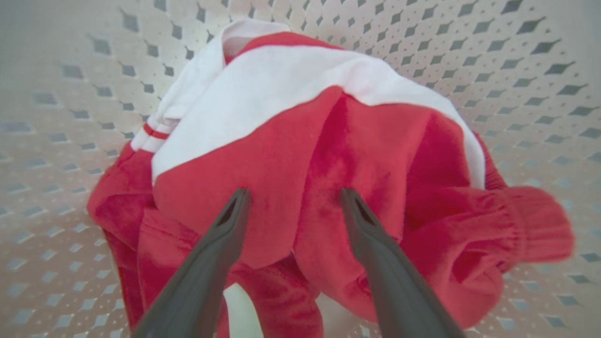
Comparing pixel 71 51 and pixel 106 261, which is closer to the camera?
pixel 71 51

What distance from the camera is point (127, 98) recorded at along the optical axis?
0.358 feet

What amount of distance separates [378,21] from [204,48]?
99mm

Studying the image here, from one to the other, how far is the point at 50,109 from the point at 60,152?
28 millimetres

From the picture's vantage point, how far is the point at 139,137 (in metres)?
0.13

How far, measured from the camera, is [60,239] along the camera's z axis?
13.0 cm

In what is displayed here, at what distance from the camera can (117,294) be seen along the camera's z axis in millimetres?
154

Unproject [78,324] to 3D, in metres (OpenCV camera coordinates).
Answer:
(-0.130, 0.097, 0.125)

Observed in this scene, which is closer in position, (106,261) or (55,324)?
(55,324)

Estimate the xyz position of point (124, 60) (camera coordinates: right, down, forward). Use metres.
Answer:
(-0.071, -0.041, 0.092)

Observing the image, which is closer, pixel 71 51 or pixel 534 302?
pixel 71 51

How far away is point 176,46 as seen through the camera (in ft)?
0.35

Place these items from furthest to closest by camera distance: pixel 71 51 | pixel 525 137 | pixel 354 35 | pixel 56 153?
pixel 354 35 > pixel 525 137 > pixel 56 153 > pixel 71 51

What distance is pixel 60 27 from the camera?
0.210 ft

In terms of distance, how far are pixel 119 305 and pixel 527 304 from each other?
245 mm

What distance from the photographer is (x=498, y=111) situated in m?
0.12

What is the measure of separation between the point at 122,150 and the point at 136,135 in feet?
0.04

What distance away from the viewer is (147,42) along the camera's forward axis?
0.304 ft

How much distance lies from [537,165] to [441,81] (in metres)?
0.07

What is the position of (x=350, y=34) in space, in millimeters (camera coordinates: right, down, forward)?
(34, -82, 150)

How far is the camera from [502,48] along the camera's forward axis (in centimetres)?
10.4

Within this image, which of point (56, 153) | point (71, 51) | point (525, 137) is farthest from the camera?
point (525, 137)
